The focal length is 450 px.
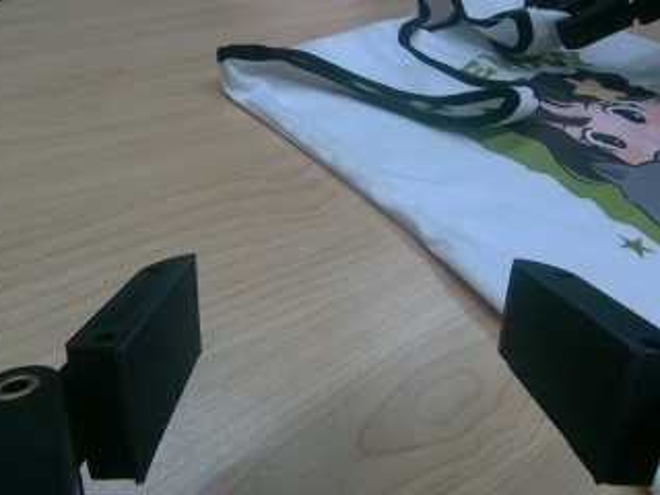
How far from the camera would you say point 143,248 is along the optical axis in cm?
16.9

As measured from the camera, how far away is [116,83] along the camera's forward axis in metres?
0.272

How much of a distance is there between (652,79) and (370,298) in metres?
0.301

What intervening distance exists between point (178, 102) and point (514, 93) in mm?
186

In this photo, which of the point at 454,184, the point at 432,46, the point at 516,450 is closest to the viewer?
the point at 516,450

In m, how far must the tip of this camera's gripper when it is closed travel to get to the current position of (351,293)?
0.049

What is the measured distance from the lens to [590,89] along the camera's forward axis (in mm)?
304

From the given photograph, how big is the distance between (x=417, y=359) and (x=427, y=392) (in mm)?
11

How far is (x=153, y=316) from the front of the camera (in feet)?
0.238

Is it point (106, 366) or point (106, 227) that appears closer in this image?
point (106, 366)

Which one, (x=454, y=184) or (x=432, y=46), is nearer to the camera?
(x=454, y=184)

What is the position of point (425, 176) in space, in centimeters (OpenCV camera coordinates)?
(4.5, -3.4, 21.4)

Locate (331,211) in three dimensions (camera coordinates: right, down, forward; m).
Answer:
(0.000, -0.016, 0.194)

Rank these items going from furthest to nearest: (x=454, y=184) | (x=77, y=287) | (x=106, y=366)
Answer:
(x=454, y=184)
(x=77, y=287)
(x=106, y=366)

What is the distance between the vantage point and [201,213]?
187 millimetres

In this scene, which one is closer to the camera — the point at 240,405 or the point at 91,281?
the point at 240,405

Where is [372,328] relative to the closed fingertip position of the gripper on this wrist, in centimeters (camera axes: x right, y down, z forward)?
(1.0, 2.1, 3.8)

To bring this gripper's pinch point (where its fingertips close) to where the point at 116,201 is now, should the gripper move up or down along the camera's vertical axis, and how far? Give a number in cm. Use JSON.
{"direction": "up", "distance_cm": 2.7}

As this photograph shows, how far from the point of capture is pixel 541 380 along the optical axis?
88mm

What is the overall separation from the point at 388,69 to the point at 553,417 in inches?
10.13

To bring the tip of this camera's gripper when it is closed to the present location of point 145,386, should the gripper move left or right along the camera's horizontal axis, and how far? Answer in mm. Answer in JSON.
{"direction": "left", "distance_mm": 34}

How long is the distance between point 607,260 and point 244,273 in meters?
0.142

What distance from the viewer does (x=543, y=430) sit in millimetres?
130

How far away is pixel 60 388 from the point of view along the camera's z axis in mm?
58

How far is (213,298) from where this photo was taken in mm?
154

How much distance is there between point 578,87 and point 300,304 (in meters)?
0.264

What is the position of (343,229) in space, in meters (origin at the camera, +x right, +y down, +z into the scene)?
(0.005, -0.007, 0.186)
